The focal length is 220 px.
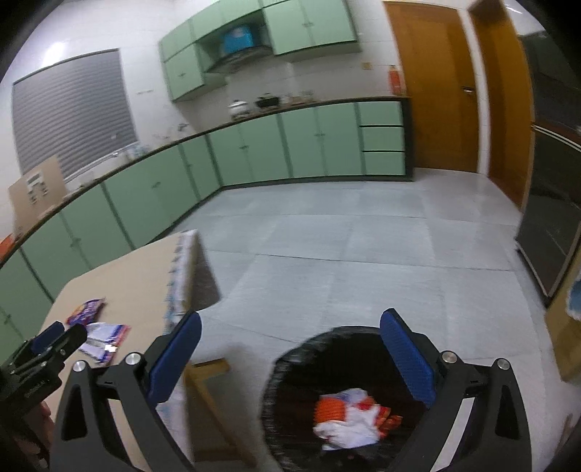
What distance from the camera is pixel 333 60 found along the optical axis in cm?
178.5

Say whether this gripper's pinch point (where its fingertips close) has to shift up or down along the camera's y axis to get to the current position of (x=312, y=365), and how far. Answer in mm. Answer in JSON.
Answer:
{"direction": "down", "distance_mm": 214}

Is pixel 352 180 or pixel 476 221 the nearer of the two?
pixel 476 221

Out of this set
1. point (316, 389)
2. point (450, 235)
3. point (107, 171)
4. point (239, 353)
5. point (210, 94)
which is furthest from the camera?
point (210, 94)

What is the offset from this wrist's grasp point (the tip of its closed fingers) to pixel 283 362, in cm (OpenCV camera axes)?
(-1.7, 20.5, 29.3)

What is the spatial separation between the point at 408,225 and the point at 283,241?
0.801 meters

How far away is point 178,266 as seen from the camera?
1.306ft

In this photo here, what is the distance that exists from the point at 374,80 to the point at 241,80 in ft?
5.360

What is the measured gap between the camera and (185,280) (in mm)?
364

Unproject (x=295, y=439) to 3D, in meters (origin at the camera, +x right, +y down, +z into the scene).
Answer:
(0.009, 0.383, 0.323)

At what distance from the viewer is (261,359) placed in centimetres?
74.9

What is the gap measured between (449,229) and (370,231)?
1.729ft

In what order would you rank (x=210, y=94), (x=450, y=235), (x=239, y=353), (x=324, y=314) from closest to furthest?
1. (x=239, y=353)
2. (x=324, y=314)
3. (x=450, y=235)
4. (x=210, y=94)

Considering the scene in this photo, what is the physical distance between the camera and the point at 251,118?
6.541 ft

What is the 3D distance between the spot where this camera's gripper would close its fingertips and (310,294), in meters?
0.878

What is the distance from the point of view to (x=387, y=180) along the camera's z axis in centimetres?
190.4

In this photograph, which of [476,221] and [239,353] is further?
[476,221]

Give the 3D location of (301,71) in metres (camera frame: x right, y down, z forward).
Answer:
(0.119, -2.012, 1.973)

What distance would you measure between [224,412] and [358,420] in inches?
18.12

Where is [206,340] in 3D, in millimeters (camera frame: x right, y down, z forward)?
(-368, 403, 859)

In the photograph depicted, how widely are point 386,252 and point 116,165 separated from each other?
2469 millimetres

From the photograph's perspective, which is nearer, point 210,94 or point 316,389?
point 316,389

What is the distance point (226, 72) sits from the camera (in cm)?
209.8

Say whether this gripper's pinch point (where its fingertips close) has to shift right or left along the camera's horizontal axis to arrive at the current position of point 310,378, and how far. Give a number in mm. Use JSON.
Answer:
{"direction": "right", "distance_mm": 42}

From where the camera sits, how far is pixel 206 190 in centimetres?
240.3

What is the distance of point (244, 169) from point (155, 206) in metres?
1.069

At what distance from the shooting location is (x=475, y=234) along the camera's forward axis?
1.039 m
